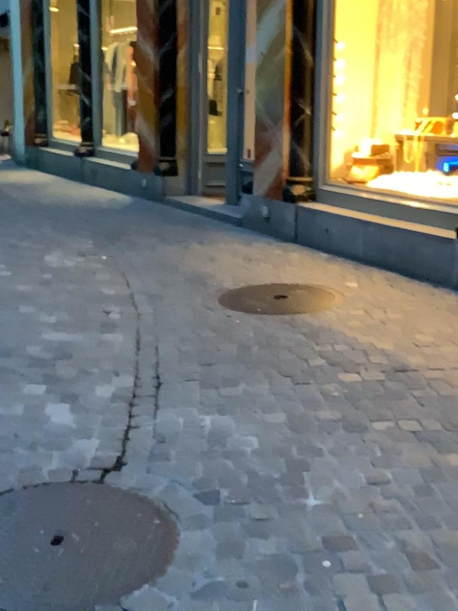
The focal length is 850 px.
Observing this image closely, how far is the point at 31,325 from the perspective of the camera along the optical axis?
14.6ft

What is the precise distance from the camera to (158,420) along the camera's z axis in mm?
3368

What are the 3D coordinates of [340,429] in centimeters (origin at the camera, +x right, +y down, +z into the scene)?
(42, 46, 327)

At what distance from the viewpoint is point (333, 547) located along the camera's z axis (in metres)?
2.50

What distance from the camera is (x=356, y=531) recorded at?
2574mm

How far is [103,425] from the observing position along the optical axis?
3.33 meters

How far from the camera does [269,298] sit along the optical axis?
4.94 m

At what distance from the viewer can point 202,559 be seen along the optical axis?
2.46 metres

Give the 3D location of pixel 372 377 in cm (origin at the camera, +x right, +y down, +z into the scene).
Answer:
(63, 31, 378)

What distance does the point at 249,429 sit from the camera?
3288 millimetres

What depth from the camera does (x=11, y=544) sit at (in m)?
2.53
